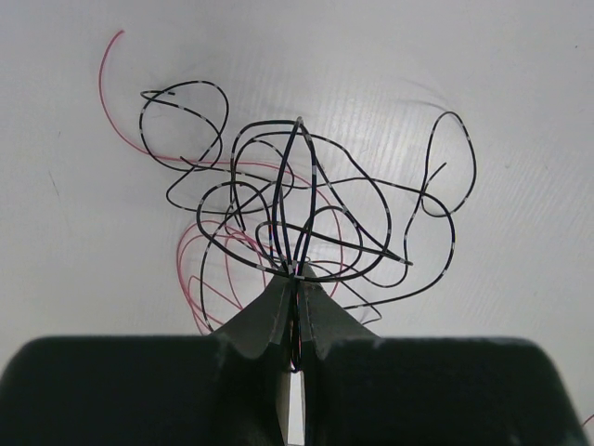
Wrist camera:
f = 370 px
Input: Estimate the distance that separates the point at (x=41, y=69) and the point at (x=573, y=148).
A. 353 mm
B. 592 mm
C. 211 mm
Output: A
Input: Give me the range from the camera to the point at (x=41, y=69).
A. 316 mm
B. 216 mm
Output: B
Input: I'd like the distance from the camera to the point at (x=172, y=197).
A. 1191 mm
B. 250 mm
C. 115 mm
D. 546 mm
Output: B
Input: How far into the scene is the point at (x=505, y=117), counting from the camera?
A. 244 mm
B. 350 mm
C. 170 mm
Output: A
